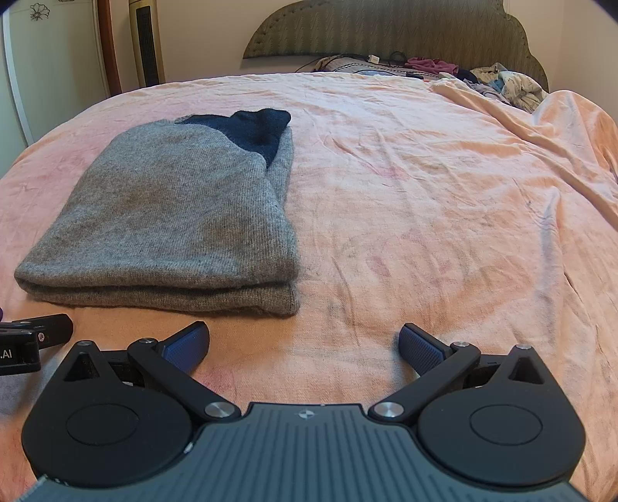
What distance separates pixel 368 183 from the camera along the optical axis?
248mm

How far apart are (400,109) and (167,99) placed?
19.21 inches

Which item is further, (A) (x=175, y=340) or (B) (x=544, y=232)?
(B) (x=544, y=232)

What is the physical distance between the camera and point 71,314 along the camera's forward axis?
0.141 m

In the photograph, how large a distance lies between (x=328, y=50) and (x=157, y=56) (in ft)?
2.806

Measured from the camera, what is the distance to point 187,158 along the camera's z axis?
0.209 meters

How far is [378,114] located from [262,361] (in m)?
0.403

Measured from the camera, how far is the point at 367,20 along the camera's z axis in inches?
42.51

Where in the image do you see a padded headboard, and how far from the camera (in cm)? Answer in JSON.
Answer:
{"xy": [386, 30], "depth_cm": 112.2}

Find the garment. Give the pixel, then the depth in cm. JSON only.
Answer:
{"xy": [174, 216], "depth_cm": 18.0}

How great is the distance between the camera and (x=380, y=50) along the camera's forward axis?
120.9 centimetres

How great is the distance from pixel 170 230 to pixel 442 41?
178.5 cm

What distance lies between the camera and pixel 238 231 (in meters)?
0.159

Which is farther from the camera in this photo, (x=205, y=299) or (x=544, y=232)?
(x=544, y=232)

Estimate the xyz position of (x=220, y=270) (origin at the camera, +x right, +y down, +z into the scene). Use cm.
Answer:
(-4.4, 0.6, 14.3)

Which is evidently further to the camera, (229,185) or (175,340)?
(229,185)

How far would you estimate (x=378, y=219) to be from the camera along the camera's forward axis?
0.694ft

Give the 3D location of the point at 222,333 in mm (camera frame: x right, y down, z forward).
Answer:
(-44, 39, 143)

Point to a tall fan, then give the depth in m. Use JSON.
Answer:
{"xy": [146, 42], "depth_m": 0.874}

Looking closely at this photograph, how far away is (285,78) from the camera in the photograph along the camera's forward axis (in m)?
0.612
